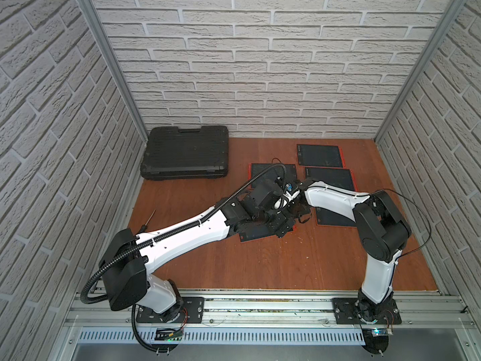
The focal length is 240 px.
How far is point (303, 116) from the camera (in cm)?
117.4
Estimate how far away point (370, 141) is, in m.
1.237
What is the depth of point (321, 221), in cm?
94.4
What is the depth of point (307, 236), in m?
0.916
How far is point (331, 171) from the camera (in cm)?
110.3
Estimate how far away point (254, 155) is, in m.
1.171
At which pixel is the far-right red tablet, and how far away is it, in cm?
(320, 155), 116.1 cm
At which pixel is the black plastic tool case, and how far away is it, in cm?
(170, 152), 106.9 cm
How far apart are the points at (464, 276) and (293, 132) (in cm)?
84.0
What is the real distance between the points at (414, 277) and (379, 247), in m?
0.484
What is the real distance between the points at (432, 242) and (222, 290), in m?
0.783
